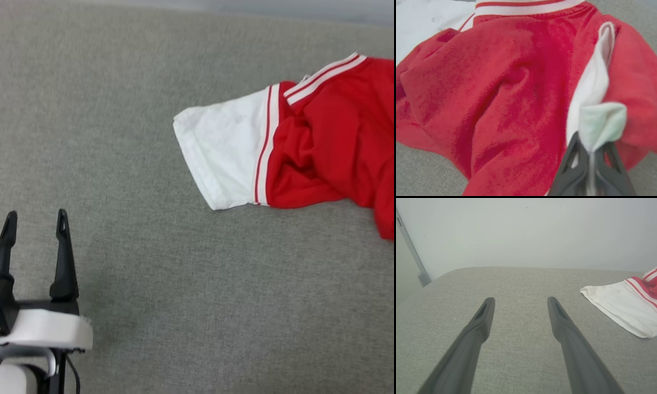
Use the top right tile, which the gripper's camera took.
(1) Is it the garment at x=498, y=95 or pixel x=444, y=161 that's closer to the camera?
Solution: the garment at x=498, y=95
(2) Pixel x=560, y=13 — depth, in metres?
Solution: approx. 0.208 metres
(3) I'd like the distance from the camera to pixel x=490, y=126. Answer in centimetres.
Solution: approx. 16.5 centimetres
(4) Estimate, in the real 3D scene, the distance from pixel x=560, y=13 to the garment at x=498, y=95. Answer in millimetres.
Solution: approx. 91 millimetres
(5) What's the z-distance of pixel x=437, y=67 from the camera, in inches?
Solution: approx. 7.4 inches
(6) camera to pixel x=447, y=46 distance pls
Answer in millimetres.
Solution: approx. 190 millimetres
